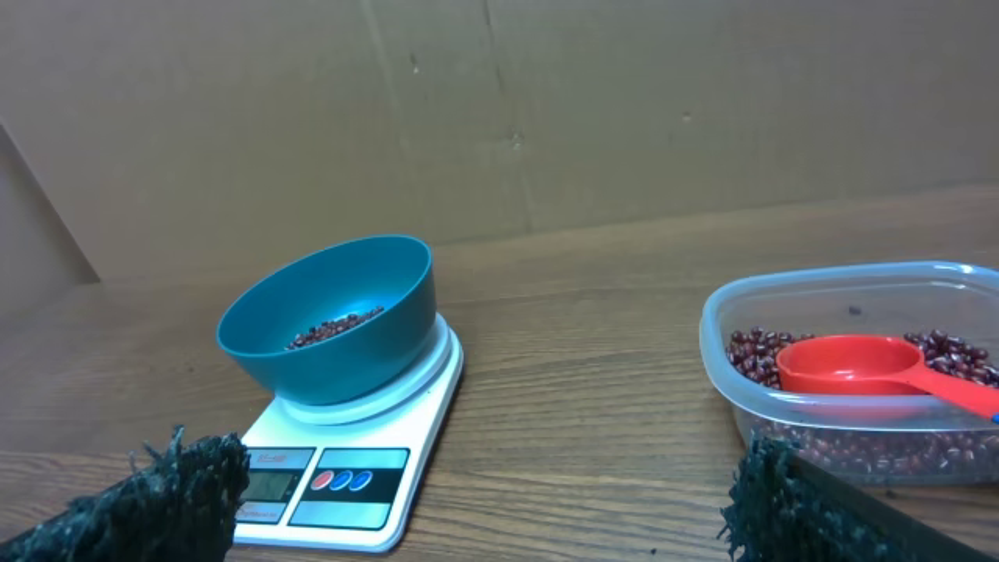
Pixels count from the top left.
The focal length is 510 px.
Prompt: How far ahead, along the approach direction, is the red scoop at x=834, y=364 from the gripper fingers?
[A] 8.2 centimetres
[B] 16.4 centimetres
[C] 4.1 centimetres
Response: [B]

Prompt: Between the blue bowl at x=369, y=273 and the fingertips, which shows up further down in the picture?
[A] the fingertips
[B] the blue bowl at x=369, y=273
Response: [A]

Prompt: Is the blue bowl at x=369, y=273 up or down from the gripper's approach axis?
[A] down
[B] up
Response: [A]

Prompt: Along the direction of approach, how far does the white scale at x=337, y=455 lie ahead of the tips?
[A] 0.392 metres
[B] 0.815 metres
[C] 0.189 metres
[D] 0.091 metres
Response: [C]

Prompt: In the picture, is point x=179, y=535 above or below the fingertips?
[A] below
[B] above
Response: [A]

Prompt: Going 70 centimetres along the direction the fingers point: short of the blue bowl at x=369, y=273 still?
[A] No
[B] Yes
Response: [A]

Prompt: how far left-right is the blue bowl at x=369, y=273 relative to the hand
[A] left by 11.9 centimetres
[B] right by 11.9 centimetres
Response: [A]

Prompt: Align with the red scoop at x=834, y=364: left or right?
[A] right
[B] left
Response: [A]

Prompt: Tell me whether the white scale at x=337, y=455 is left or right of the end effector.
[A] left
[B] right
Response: [A]

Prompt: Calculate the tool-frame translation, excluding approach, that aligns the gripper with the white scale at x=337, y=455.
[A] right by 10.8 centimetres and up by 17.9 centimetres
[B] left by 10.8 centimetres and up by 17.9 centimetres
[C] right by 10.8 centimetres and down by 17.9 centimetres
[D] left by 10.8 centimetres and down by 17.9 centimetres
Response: [D]

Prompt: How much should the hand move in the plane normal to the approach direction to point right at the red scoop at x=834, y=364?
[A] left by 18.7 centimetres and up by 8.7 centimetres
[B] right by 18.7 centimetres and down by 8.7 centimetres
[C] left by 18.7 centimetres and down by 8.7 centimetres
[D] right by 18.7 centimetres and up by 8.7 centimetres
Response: [B]

